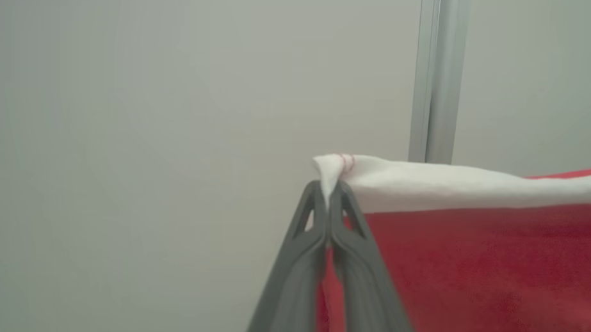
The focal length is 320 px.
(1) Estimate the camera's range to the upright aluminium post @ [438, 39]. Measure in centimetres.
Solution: About 40 centimetres
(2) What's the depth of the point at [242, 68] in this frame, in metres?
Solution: About 0.36 metres
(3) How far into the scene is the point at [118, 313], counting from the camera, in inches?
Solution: About 15 inches
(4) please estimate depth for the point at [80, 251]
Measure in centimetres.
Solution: About 37 centimetres
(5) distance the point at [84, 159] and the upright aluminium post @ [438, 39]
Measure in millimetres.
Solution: About 444 millimetres
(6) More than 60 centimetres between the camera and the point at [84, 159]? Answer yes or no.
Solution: No
